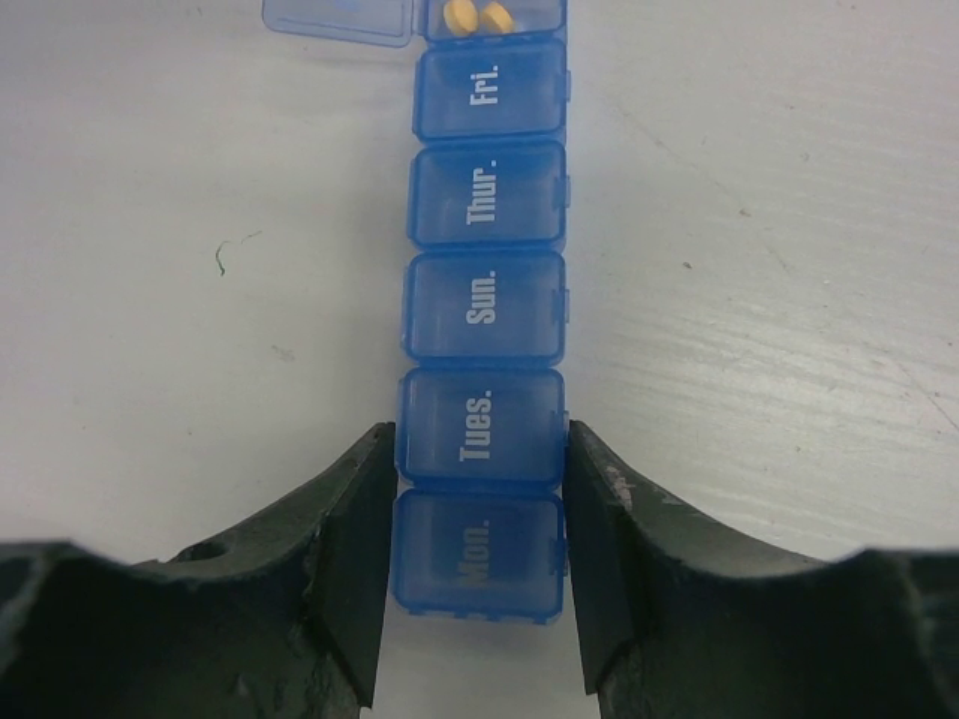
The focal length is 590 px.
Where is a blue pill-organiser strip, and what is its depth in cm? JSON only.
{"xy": [474, 554], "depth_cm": 13.1}
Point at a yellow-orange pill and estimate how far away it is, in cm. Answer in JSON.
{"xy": [460, 23], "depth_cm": 15.4}
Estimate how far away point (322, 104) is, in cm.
18.3
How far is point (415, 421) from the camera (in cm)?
13.9
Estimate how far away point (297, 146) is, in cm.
18.2
